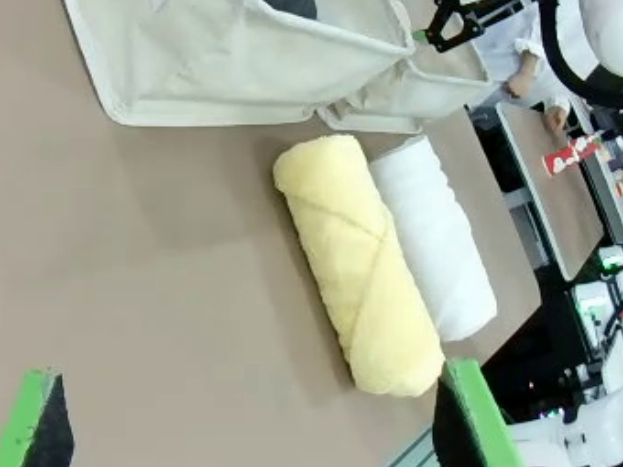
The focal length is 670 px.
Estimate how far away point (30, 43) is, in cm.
42.0
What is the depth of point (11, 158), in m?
0.373
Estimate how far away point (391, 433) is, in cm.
55.8
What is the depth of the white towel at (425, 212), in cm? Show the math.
Real size ~ 20.5 cm
Endpoints: (400, 147), (473, 333)
Apparent size = sqrt((473 - 400)**2 + (333 - 147)**2) = 200 px
Depth = focal length * real size / apparent size = 670 * 20.5 / 200 = 68.7 cm
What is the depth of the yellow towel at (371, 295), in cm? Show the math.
Real size ~ 22.0 cm
Endpoints: (310, 142), (411, 393)
Apparent size = sqrt((411 - 310)**2 + (393 - 142)**2) = 271 px
Depth = focal length * real size / apparent size = 670 * 22.0 / 271 = 54.4 cm
